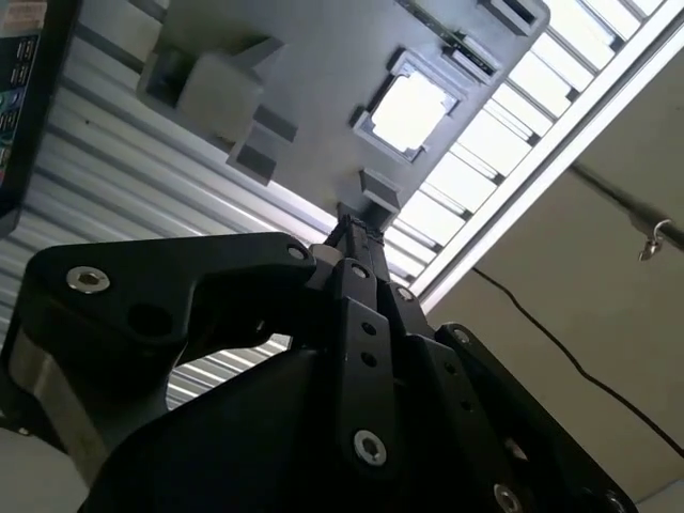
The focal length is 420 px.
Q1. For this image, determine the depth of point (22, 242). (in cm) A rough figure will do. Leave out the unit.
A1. 37

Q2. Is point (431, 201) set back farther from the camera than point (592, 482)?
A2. yes

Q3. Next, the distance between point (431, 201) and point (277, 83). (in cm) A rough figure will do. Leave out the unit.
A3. 16

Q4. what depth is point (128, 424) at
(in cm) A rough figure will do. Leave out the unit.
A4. 6

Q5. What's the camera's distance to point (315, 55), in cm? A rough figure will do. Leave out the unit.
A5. 29

